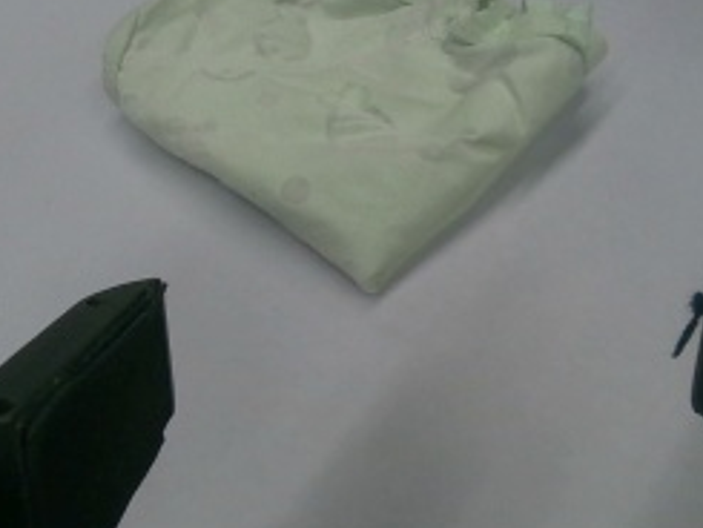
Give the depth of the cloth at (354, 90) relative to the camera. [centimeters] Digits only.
19.8
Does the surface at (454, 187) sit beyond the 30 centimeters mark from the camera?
No.
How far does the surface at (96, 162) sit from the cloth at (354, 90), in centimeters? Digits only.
9.4
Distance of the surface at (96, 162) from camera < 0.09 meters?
No.
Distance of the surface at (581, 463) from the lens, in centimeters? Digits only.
14.5
